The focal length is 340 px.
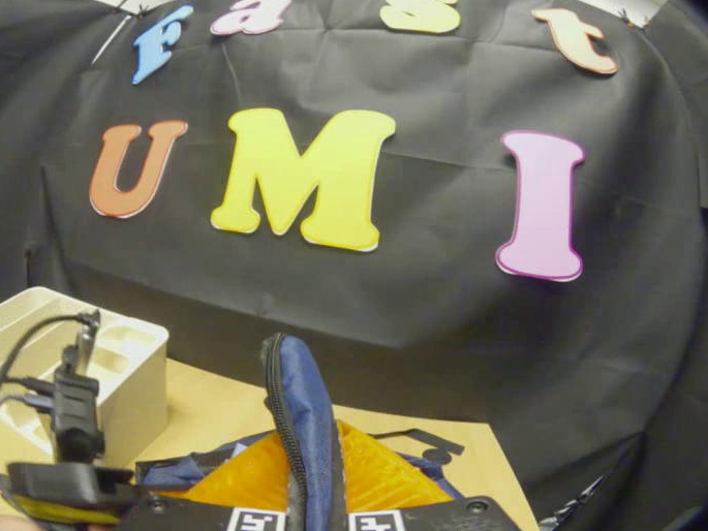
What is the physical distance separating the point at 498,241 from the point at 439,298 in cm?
15.6

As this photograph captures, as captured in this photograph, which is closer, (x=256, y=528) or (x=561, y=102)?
(x=256, y=528)

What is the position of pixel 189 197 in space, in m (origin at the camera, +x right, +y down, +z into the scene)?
(-0.351, -0.177, 0.669)

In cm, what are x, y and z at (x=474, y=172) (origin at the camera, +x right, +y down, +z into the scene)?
(22.3, -19.6, 57.6)

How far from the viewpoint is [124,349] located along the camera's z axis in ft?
1.27

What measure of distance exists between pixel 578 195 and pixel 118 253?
99.0cm

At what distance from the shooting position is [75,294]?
25.96 inches

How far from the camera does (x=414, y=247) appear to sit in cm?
60.0

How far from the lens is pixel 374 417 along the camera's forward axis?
0.63m

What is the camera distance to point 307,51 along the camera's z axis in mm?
633

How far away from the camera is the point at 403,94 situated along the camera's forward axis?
0.61 meters

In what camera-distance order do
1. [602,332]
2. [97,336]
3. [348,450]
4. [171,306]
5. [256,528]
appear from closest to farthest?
1. [256,528]
2. [348,450]
3. [97,336]
4. [602,332]
5. [171,306]

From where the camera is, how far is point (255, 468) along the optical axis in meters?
0.09

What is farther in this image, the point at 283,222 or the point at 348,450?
the point at 283,222

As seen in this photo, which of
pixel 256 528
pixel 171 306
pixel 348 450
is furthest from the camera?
pixel 171 306

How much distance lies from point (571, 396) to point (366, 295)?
19.38 inches

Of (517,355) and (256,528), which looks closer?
(256,528)

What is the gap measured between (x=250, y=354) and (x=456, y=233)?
490 mm

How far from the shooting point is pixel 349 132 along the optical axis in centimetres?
62.3

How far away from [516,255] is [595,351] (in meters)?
0.28

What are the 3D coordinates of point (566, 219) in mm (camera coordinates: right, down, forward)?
(382, -102, 519)

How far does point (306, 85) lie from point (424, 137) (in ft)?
0.93

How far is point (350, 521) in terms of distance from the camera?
57mm
